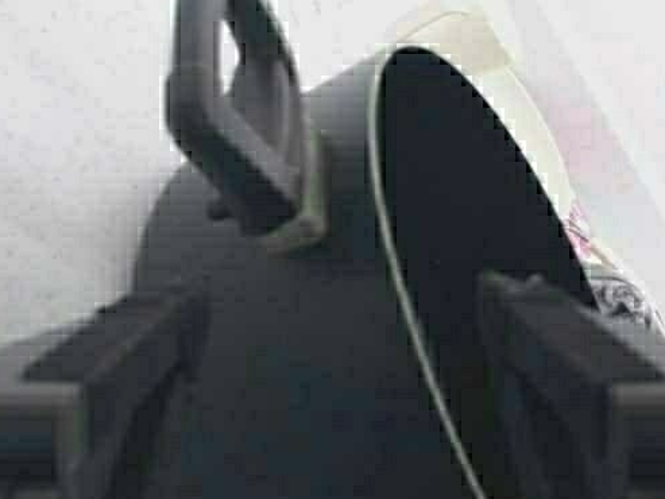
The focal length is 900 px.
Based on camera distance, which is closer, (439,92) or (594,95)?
(439,92)

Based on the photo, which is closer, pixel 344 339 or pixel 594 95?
pixel 344 339

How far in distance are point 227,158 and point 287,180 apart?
0.027 m

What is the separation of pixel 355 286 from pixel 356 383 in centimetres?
2.6

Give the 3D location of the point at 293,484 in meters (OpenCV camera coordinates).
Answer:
(-0.011, 0.065, 0.248)

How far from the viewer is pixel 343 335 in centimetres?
24.5

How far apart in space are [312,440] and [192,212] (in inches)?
3.38

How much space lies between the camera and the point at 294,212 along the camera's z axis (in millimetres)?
242

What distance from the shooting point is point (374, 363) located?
0.239 m

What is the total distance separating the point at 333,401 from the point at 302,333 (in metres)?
0.021

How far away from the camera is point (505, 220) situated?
1.426 ft

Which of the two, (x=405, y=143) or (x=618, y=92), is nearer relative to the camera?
(x=405, y=143)

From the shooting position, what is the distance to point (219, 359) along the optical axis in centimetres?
25.7

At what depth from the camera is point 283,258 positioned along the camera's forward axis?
0.258 meters

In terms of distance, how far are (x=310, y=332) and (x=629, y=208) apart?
66.5 cm

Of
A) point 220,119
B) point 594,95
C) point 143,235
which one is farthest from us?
point 594,95

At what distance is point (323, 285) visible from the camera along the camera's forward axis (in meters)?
0.250

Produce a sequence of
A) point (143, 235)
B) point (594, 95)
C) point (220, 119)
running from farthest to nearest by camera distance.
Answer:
point (594, 95), point (143, 235), point (220, 119)

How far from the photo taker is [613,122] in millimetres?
764

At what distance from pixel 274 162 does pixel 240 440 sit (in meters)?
0.079

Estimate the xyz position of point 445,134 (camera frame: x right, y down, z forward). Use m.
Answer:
(0.050, -0.051, 0.395)

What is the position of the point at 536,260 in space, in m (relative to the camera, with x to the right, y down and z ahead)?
(0.100, 0.006, 0.441)

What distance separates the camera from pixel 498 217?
435 millimetres
